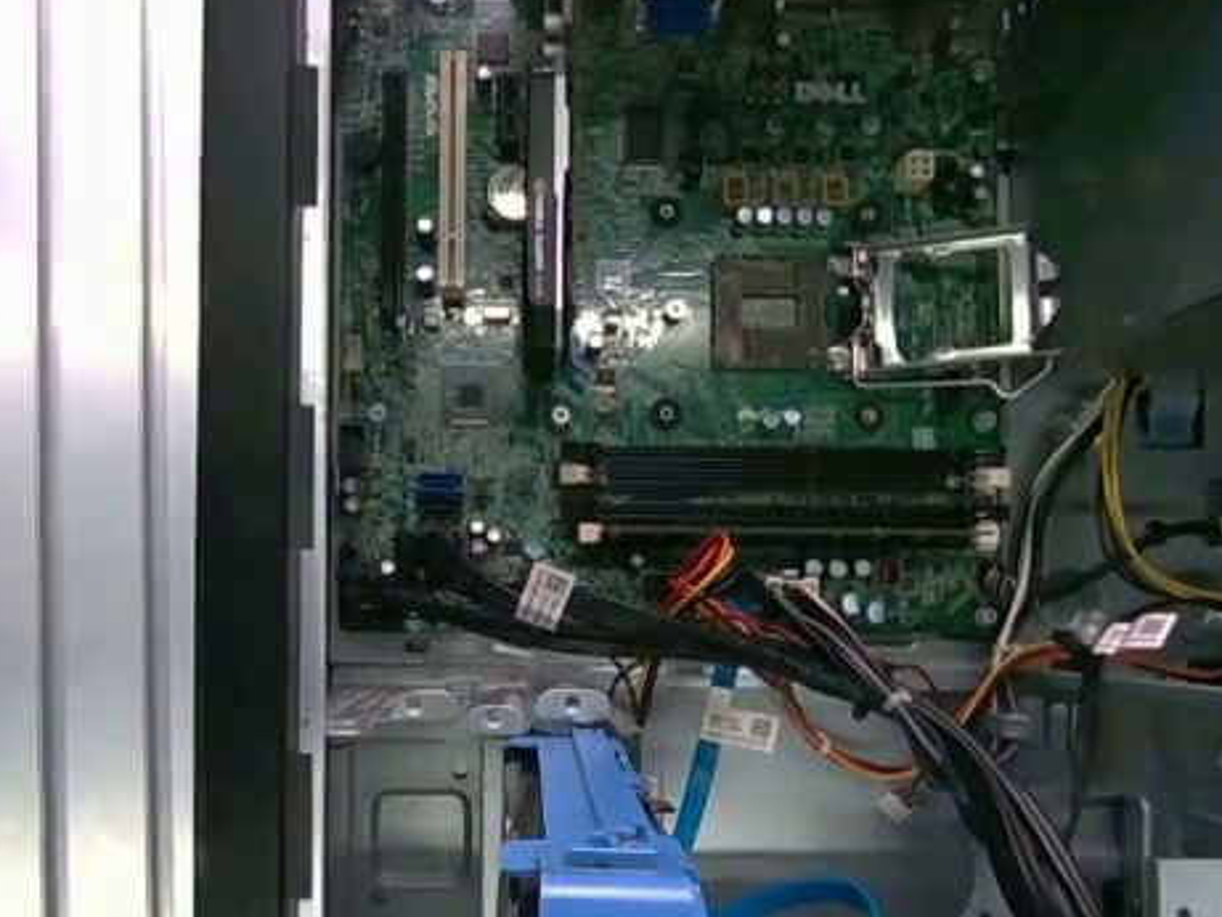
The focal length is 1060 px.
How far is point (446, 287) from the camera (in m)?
0.372
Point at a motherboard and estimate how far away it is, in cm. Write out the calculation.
Position in the image: (611, 194)
Endpoints: (667, 574), (673, 4)
Size in the image = √((673 − 667)² + (574 − 4)²) = 570 px
Real size ≈ 20.6 cm
Distance = focal length × real size / size in the image = 1060 × 20.6 / 570 = 38.3 cm
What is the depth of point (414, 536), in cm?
33.9
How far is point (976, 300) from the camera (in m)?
0.386
